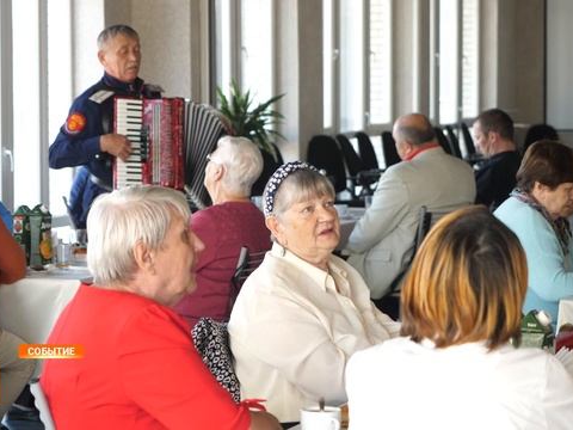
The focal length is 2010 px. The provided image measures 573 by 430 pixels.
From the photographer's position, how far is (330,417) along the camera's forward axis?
12.8ft

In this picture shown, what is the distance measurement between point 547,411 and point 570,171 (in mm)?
3996

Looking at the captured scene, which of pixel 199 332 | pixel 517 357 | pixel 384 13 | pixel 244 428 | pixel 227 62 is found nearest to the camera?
pixel 517 357

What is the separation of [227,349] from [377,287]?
4.74m

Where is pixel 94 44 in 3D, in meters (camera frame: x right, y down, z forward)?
(-1.15, -1.02, 12.08)

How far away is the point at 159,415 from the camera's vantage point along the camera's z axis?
3.85 metres

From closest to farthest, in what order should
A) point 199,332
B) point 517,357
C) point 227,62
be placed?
point 517,357 < point 199,332 < point 227,62

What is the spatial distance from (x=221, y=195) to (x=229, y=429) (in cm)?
342

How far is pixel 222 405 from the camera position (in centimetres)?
391

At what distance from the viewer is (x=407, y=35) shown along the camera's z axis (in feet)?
71.2

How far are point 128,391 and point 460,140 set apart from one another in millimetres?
20569

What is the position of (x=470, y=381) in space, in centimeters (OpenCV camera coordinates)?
(31, 28, 333)

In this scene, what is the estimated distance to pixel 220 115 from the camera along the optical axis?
9918mm

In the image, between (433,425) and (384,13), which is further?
(384,13)

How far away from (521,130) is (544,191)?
1971cm

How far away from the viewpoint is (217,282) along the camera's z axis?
6.98 m

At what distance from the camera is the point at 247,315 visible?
198 inches

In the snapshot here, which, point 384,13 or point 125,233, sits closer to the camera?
point 125,233

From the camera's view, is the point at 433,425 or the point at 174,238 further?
the point at 174,238

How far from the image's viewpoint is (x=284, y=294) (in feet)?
16.8

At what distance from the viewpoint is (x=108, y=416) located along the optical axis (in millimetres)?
3895

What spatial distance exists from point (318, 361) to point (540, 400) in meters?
1.74

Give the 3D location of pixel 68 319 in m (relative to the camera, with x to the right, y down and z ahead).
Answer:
(-0.44, 0.21, 4.08)
